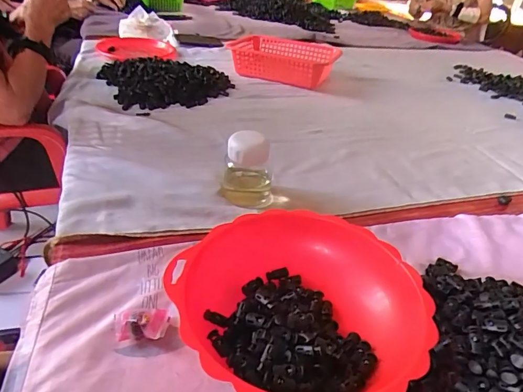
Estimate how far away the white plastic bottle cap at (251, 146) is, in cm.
58.3
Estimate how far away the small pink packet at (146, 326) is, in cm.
41.3
